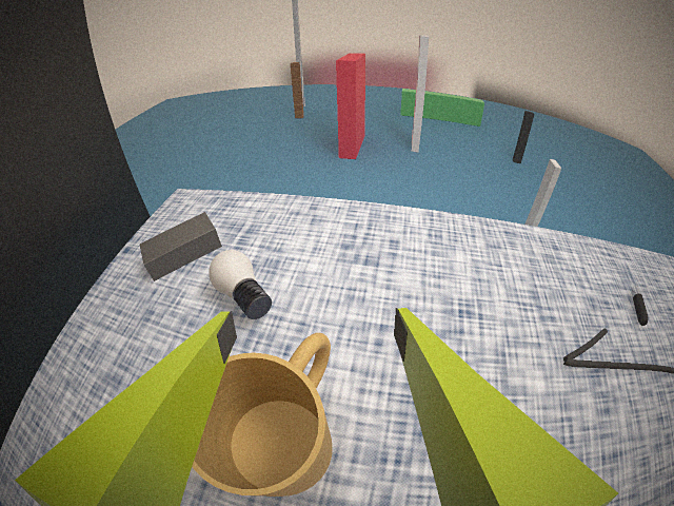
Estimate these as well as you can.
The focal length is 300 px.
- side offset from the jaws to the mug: Left by 3.7 cm
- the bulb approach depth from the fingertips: 9.6 cm
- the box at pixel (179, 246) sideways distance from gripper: Left by 15.1 cm
